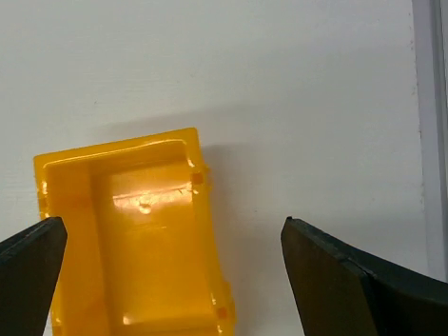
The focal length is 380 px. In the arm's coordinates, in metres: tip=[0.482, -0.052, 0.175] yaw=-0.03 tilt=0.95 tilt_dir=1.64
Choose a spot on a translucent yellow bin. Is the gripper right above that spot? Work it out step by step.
Translucent yellow bin: pixel (143, 307)
Where the gripper would land: (195, 218)
Error right in the image ≈ -0.052 m
Error up in the image ≈ -0.077 m
Image right, in the arm's axes = (cos(yaw), sin(yaw)) = (cos(-0.03), sin(-0.03)) = (1.000, -0.030)
Image up, in the arm's axes = (-sin(yaw), cos(yaw)) = (0.030, 1.000)
Move = error right × image right + error up × image up = -0.052 × (1.000, -0.030) + (-0.077) × (0.030, 1.000) = (-0.054, -0.075) m
New position = tip + move = (0.482, -0.052) + (-0.054, -0.075) = (0.428, -0.127) m
Length of the move = √((-0.054)² + (-0.075)²) = 0.092 m
Lined up (within 0.02 m)? 0.092 ≥ 0.02, so no
